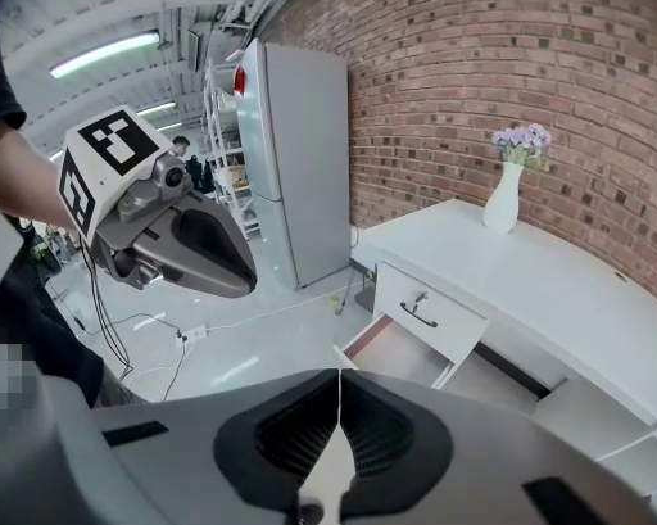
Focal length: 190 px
- Please determine how far apart the spot at pixel column 207, row 166 and the spot at pixel column 370, row 240 are. I need it in cm. A rough figure will do. Write numbers in words.
- Five hundred thirty-two centimetres
- Point to the open drawer.
- column 399, row 351
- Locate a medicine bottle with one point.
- Not in frame
